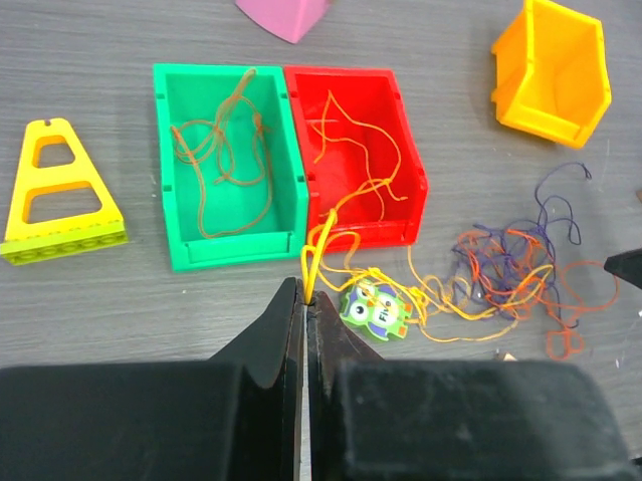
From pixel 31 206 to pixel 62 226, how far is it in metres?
0.046

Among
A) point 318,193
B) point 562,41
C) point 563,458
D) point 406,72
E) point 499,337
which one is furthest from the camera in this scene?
point 562,41

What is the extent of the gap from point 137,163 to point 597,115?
55.3cm

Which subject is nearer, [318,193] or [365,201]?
[318,193]

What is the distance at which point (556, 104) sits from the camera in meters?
0.627

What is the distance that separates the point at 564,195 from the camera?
573 millimetres

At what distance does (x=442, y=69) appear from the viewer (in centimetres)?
59.2

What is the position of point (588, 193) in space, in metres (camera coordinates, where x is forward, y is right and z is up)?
(0.587, 0.360, 0.064)

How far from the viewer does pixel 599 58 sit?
1.860ft

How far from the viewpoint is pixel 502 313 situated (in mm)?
486

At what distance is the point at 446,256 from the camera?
0.492 metres

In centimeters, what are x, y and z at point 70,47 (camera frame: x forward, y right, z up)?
(45.5, -26.7, 20.6)

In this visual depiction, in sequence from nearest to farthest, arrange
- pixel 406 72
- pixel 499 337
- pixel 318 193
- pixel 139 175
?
pixel 318 193, pixel 139 175, pixel 499 337, pixel 406 72

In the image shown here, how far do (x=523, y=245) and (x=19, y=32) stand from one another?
610 mm

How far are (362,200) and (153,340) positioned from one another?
0.845 ft

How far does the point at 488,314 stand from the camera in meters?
0.480

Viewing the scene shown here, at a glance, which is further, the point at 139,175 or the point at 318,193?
the point at 139,175

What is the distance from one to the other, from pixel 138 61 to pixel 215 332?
0.309 metres

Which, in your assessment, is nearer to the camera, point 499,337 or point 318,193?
point 318,193

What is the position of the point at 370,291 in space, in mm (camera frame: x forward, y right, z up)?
(432, 49, -51)

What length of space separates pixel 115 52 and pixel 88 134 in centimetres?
10.7

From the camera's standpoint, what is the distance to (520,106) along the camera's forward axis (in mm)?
542

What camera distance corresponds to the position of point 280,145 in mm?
412
